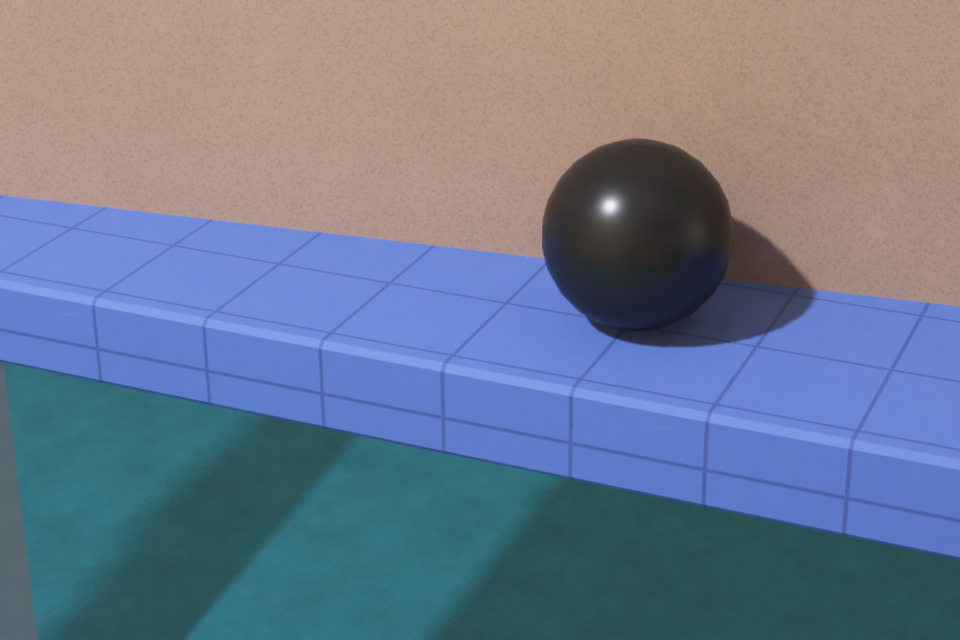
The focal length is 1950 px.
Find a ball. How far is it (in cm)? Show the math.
Position in the image: (637, 234)
Edges: (542, 235), (733, 235)
Size in pixels = 733 - 542 = 191 px
Physical size ≈ 5.5 cm
Distance = focal length × physical size / size in pixels = 1950 × 5.5 / 191 = 56.2 cm
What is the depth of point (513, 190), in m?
0.629
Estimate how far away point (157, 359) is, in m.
0.607
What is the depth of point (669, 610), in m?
1.762
